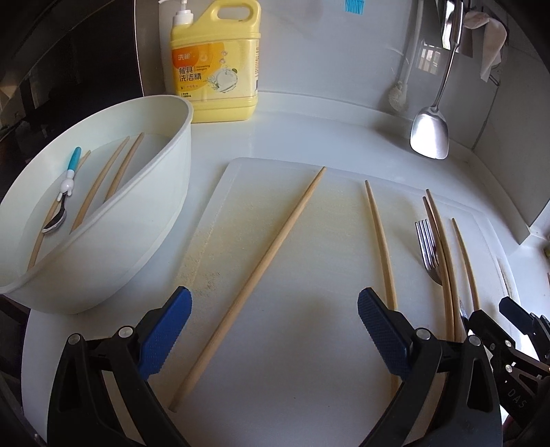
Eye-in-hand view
Input: Camera-to-pixel [366, 380] range?
Output: around 9 centimetres
Input: What's the depth to the white cutting board at [309, 361]?
Output: around 10 centimetres
Input: Is the white tub at [103, 213] more in the foreground than the yellow detergent bottle at [213, 69]? True or false?
Output: true
Input: Is it the case that pixel [347, 165] is closer to the camera than pixel [399, 383]? True or false?
Output: false
Input: Tell me whether pixel [431, 157] is closer to the camera than pixel [212, 251]. True or false?
Output: false
Input: So how far away from us is pixel [320, 350] in this picture?
Output: around 11 centimetres
Input: Is pixel [128, 238] at less than 30 centimetres from the camera? True or false?
Output: true
